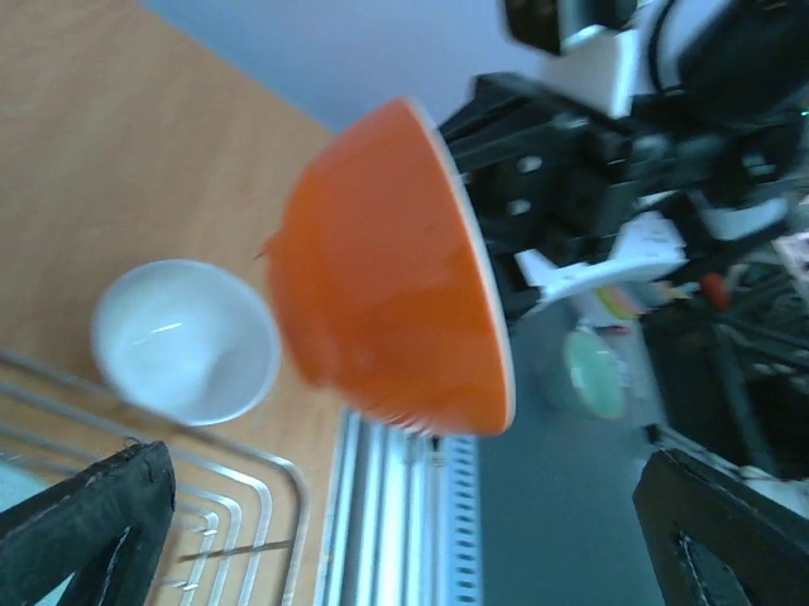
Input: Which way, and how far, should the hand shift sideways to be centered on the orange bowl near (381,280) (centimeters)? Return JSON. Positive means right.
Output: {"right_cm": -0.6}
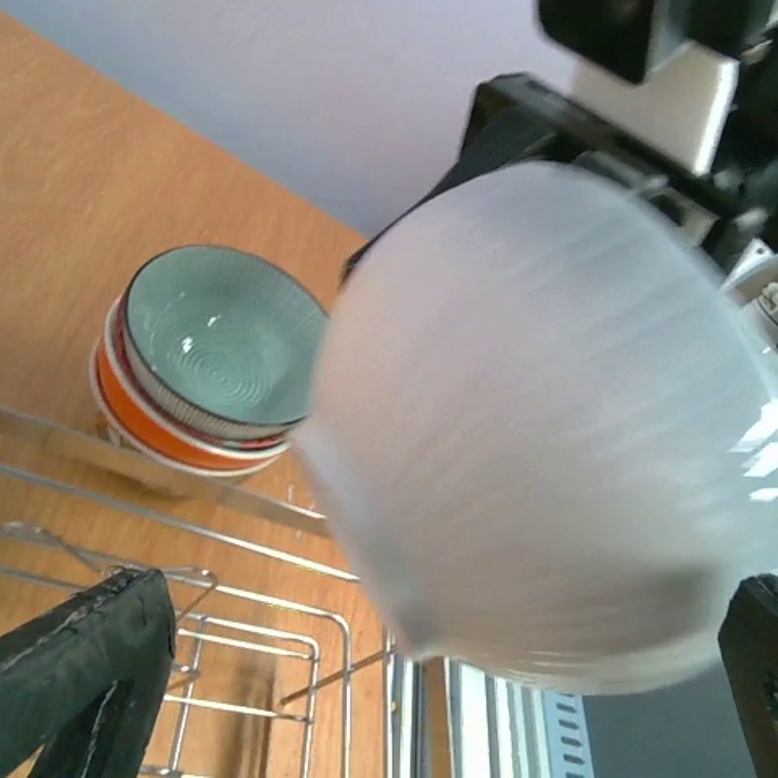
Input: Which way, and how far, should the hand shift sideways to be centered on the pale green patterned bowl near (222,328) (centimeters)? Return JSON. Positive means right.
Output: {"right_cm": -12.3}
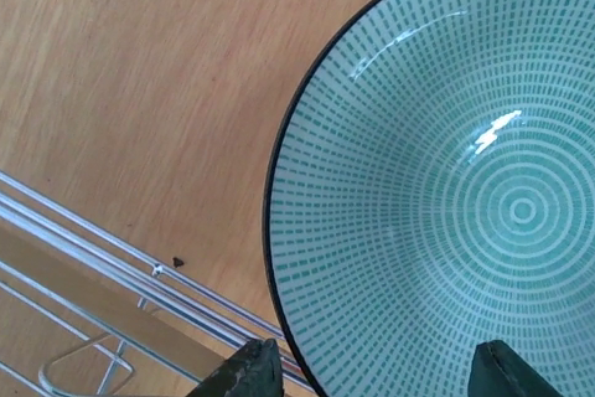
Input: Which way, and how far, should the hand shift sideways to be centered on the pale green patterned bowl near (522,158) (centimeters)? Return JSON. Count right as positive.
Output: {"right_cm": 4.0}
